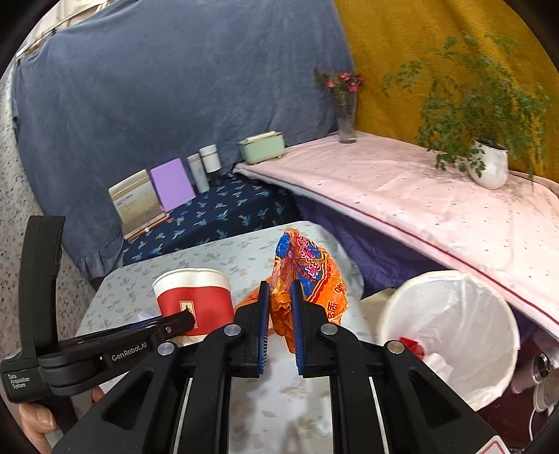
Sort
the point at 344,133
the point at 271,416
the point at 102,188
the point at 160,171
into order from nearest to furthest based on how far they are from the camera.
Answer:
1. the point at 271,416
2. the point at 102,188
3. the point at 160,171
4. the point at 344,133

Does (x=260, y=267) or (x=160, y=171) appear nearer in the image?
(x=260, y=267)

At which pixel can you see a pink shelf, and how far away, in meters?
[419, 206], 0.428 meters

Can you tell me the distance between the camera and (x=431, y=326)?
34.3 cm

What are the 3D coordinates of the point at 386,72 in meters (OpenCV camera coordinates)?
(0.492, -0.754, 0.705)

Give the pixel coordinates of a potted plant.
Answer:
(485, 164)

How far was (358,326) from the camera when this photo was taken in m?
0.276

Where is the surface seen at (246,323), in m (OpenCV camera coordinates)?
(-0.015, 0.037, 0.086)

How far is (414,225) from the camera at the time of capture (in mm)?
373

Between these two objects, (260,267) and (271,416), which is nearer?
(271,416)

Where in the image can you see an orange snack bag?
(307, 276)

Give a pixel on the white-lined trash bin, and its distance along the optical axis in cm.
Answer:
[450, 332], 31.0 cm

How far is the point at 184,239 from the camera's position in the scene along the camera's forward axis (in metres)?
0.677

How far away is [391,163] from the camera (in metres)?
0.678

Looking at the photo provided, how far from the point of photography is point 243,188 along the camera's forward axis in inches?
36.32

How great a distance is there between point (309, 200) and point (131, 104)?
0.899 metres

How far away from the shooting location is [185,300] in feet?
0.591

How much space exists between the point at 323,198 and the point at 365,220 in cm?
14.4

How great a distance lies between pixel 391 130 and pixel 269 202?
0.770 metres

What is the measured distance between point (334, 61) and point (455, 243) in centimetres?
108.8

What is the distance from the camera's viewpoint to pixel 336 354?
6.5cm
